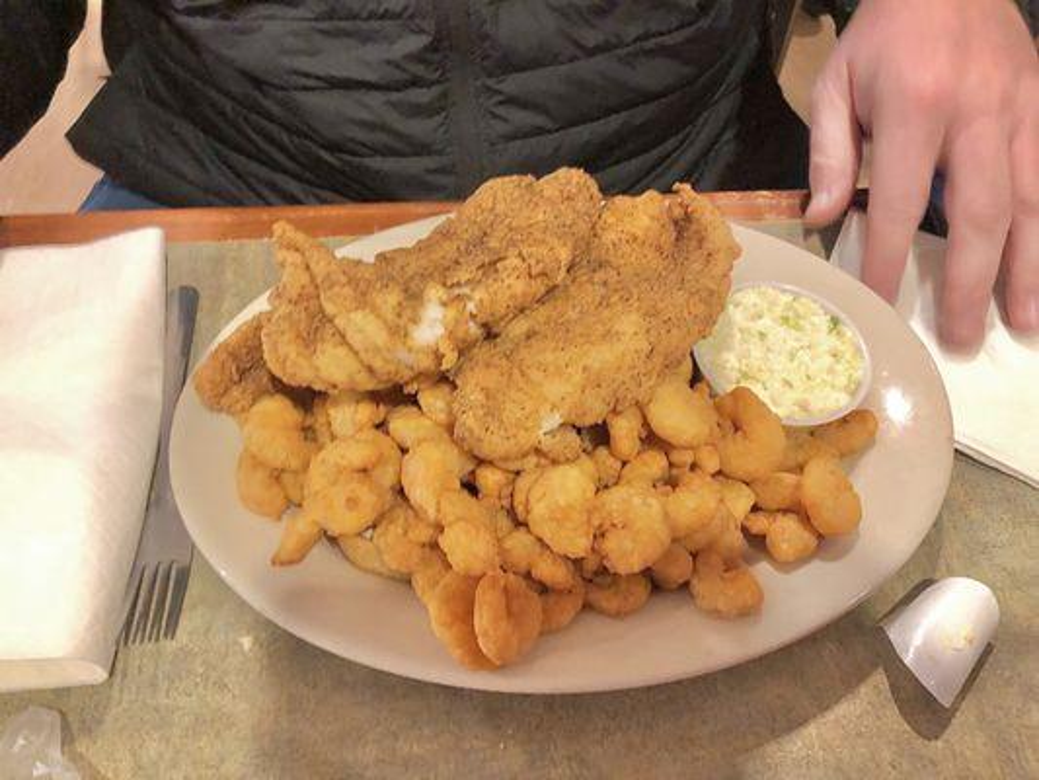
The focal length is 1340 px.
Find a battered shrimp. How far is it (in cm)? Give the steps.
Location: (457, 619)
Opposite edges: (445, 574), (470, 667)
Span in pixels = √((470 - 445)² + (667 - 574)²) = 96 px
Actual span ≈ 3.3 cm
Depth = focal length × actual span / span in pixels = 1340 × 3.3 / 96 = 46.1 cm
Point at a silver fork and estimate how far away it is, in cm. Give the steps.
Location: (160, 513)
Opposite edges: (153, 638), (184, 287)
Span in pixels = √((184 - 153)² + (638 - 287)²) = 352 px
Actual span ≈ 14.2 cm
Depth = focal length × actual span / span in pixels = 1340 × 14.2 / 352 = 54.1 cm
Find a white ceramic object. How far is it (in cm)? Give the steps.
Location: (667, 617)
Opposite edges: (229, 582), (948, 476)
Span in pixels = √((948 - 229)² + (582 - 476)²) = 727 px
Actual span ≈ 26.7 cm
Depth = focal length × actual span / span in pixels = 1340 × 26.7 / 727 = 49.2 cm
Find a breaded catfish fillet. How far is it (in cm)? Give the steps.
Location: (459, 275)
Opposite edges: (275, 369), (599, 197)
Span in pixels = √((599 - 275)² + (369 - 197)²) = 367 px
Actual span ≈ 13.7 cm
Depth = focal length × actual span / span in pixels = 1340 × 13.7 / 367 = 50.0 cm
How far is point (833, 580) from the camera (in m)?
0.488
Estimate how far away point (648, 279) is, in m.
0.526
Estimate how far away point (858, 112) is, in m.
0.680
